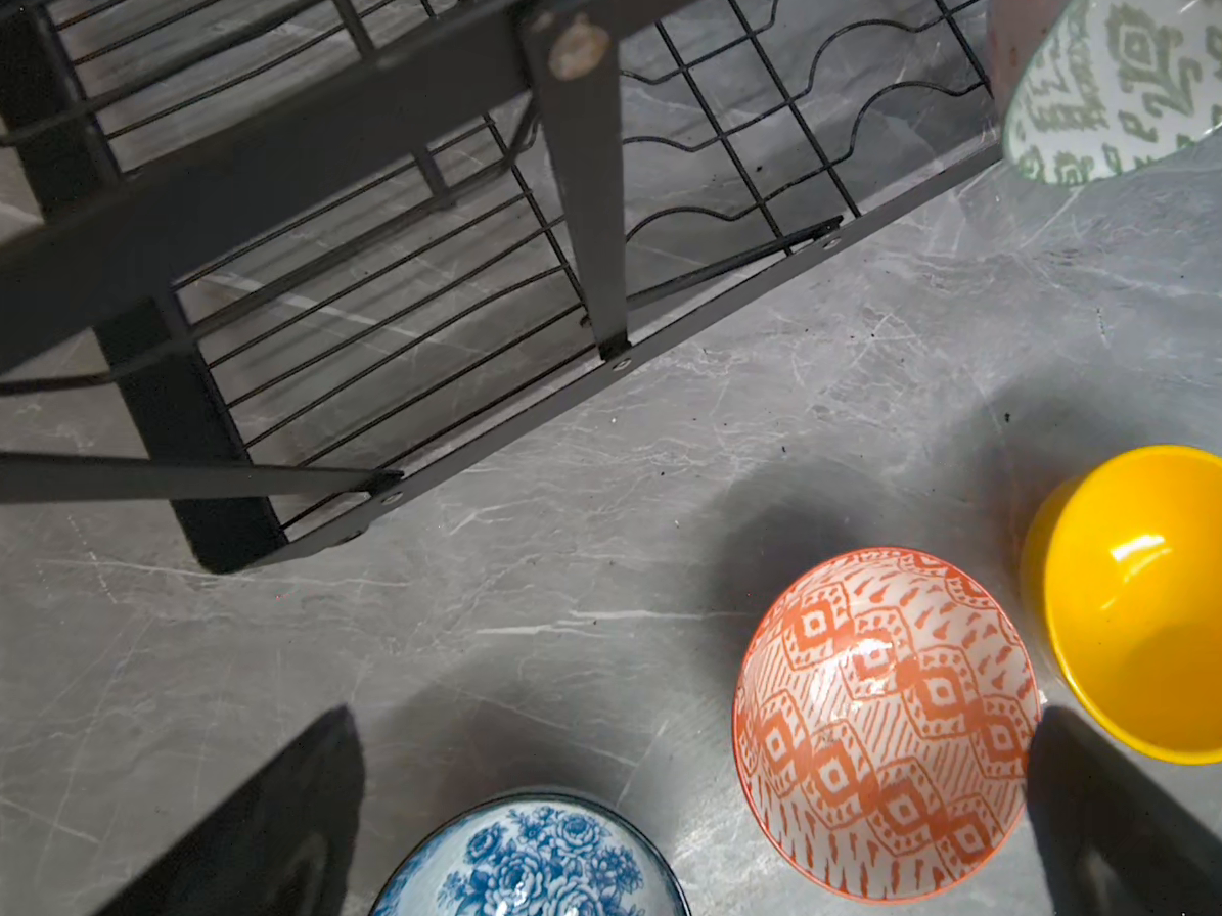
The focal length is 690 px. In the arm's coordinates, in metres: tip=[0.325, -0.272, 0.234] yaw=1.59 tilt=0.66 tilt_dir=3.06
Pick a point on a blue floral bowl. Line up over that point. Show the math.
Blue floral bowl: at (536, 890)
Going straight down, the gripper lands at: (657, 576)
Offset right in the image ≈ -0.048 m
Offset up in the image ≈ -0.115 m
Image right, in the arm's axes = (cos(yaw), sin(yaw)) = (cos(1.59), sin(1.59)) = (-0.019, 1.000)
Image up, in the arm's axes = (-sin(yaw), cos(yaw)) = (-1.000, -0.019)
Move = offset right · image right + offset up · image up = -0.048 · (-0.019, 1.000) + (-0.115) · (-1.000, -0.019) = (0.116, -0.046) m
Target = tip + move = (0.325, -0.272) + (0.116, -0.046) = (0.441, -0.318) m
Length of the move = √(0.116² + (-0.046)²) = 0.125 m
Lined up before the move (within 0.02 m)? 0.125 ≥ 0.02, so no
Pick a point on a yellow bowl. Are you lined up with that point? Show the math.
Yellow bowl: at (1170, 592)
Going straight down, the gripper lands at: (657, 576)
Offset right in the image ≈ 0.230 m
Offset up in the image ≈ -0.009 m
Image right, in the arm's axes = (cos(yaw), sin(yaw)) = (cos(1.59), sin(1.59)) = (-0.019, 1.000)
Image up, in the arm's axes = (-sin(yaw), cos(yaw)) = (-1.000, -0.019)
Move = offset right · image right + offset up · image up = 0.230 · (-0.019, 1.000) + (-0.009) · (-1.000, -0.019) = (0.005, 0.230) m
Target = tip + move = (0.325, -0.272) + (0.005, 0.230) = (0.330, -0.042) m
Length of the move = √(0.005² + 0.230²) = 0.230 m
Lined up (within 0.02 m)? 0.230 ≥ 0.02, so no
